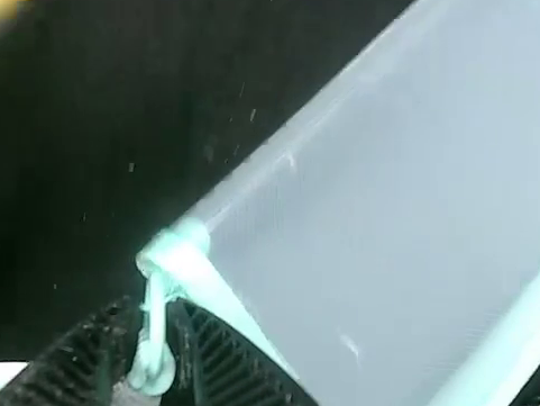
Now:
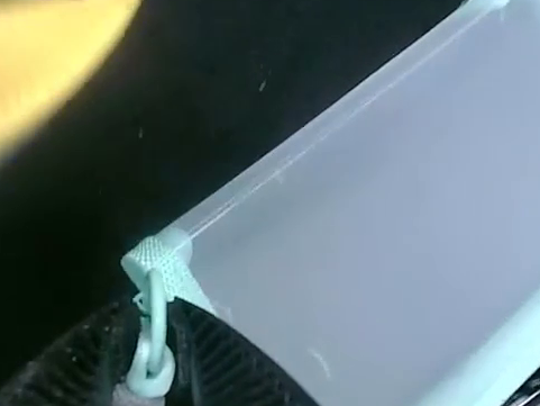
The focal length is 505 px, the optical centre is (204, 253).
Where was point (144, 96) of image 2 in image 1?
[131, 130]
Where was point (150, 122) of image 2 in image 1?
[139, 156]
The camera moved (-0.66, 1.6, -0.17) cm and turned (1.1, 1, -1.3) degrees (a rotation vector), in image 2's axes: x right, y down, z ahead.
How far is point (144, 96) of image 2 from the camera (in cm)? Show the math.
Same point in image 1: (131, 130)
Lens distortion: small
With the camera's turn undone = (131, 130) rotated by (-1.1, -1, 1.3) degrees = (125, 138)
Parallax in y = 138 − 96 = 42 px
Pixels from centre = 138 − 253 = -115 px
Depth = (focal length × move down − pixels from centre × move ahead) ÷ parallax = (505 × 1.6 − (-115) × (-0.17)) ÷ 42 = (808 − 19.55) ÷ 42 = 788.45 ÷ 42 = 18.8 cm
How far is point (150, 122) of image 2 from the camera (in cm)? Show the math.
Same point in image 1: (139, 156)
Lens distortion: small
With the camera's turn undone = (139, 156) rotated by (-1.1, -1, 1.3) degrees = (132, 164)
Parallax in y = 164 − 122 = 42 px
Pixels from centre = 164 − 253 = -89 px
Depth = (focal length × move down − pixels from centre × move ahead) ÷ parallax = (505 × 1.6 − (-89) × (-0.17)) ÷ 42 = (808 − 15.13) ÷ 42 = 792.87 ÷ 42 = 18.9 cm
